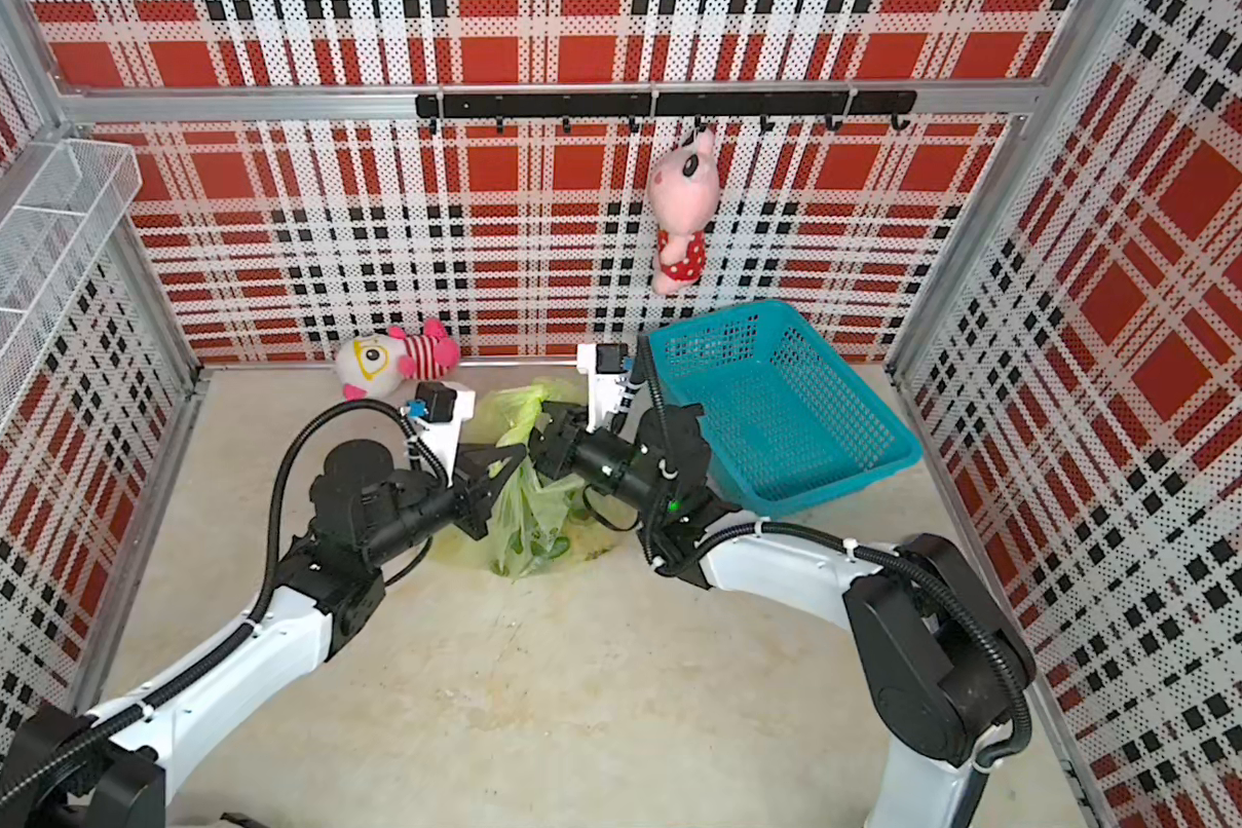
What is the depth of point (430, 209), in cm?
106.7
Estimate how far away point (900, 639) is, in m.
0.493
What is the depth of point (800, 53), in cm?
89.0
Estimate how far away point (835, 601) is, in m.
0.550
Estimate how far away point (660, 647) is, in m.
0.932
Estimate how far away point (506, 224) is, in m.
1.089
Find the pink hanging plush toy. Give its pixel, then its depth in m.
(681, 185), 0.921 m
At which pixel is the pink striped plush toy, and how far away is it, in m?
(426, 358), 1.166 m
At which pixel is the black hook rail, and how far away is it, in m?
(829, 106), 0.894 m
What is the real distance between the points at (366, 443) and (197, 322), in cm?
72.1
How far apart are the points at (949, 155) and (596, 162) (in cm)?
46.1
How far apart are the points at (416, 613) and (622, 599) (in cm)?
26.4
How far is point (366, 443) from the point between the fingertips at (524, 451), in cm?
19.0
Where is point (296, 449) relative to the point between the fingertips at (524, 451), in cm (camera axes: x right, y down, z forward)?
-21.2, -0.3, -7.0
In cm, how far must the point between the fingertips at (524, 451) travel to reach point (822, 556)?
30.5
